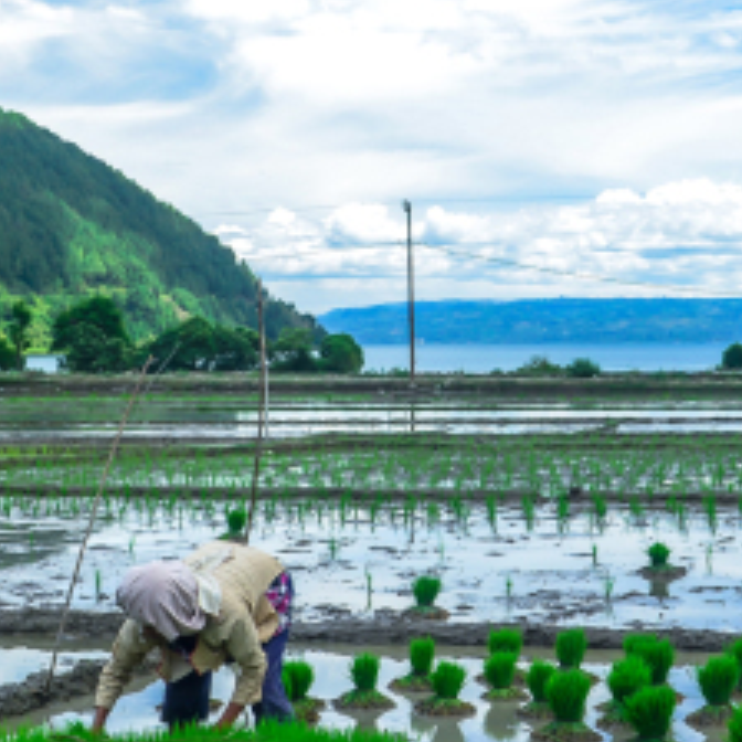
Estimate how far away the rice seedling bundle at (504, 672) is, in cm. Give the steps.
Opposite edges: (502, 651), (502, 698)
Physical size ≈ 24.4 cm
Size in the image = 698 − 651 = 47 px
Focal length ≈ 1240 px
Distance = focal length × physical size / size in the image = 1240 × 24.4 / 47 = 643.7 cm
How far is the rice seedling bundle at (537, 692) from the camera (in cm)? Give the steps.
Opposite edges: (542, 659), (533, 718)
Physical size ≈ 29.5 cm
Size in the image = √((542 − 533)² + (718 − 659)²) = 60 px
Distance = focal length × physical size / size in the image = 1240 × 29.5 / 60 = 609.7 cm
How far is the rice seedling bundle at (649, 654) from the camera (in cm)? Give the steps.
Opposite edges: (623, 651), (675, 651)
Physical size ≈ 26.5 cm
Size in the image = 675 − 623 = 52 px
Distance = focal length × physical size / size in the image = 1240 × 26.5 / 52 = 631.9 cm
